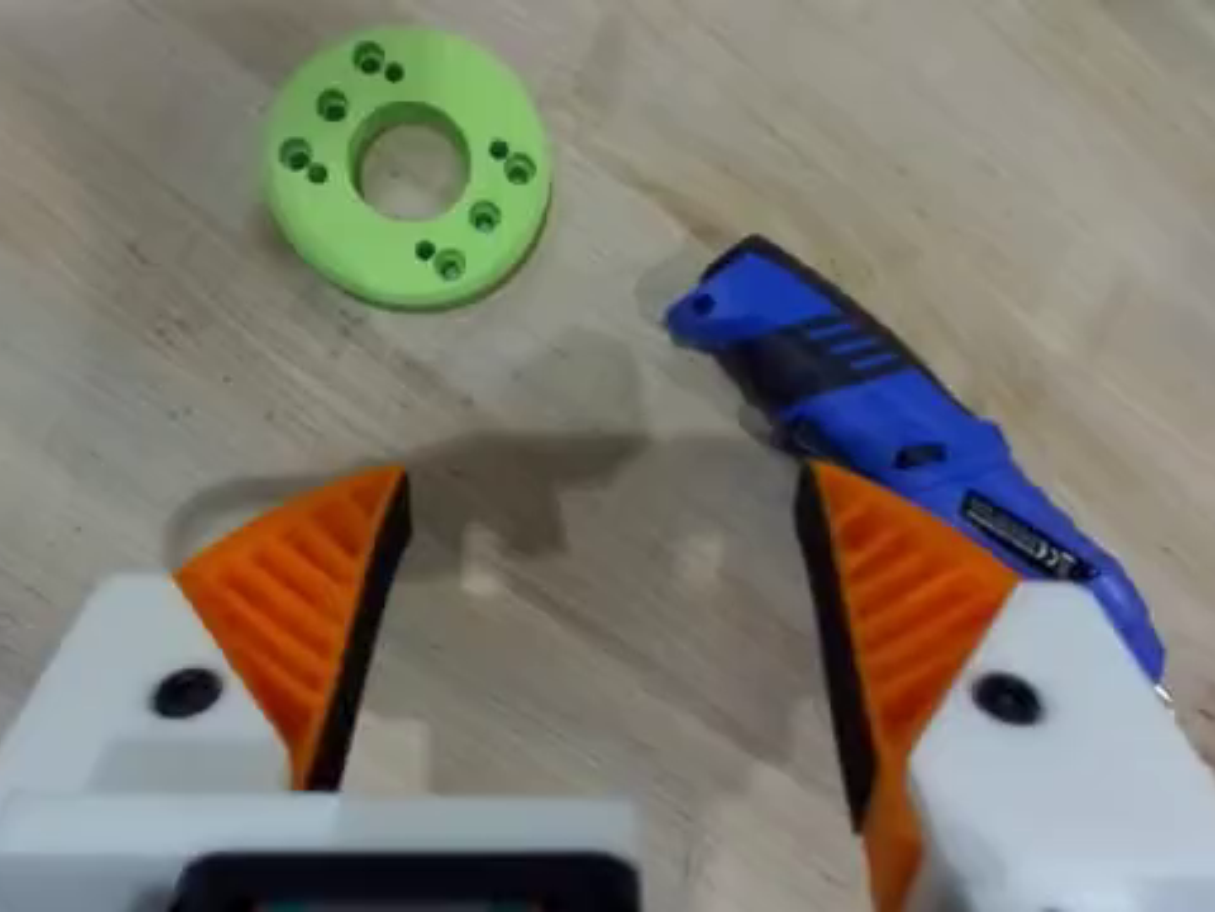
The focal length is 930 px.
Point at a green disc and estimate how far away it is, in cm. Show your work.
Pixel: (396, 77)
Endpoints: (267, 169), (550, 169)
Apparent size = 550 − 267 = 283 px
Actual size ≈ 8.7 cm
Depth = focal length × actual size ÷ apparent size = 930 × 8.7 ÷ 283 = 28.6 cm
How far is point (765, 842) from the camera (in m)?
0.321
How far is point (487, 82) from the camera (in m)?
0.293
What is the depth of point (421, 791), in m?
0.306
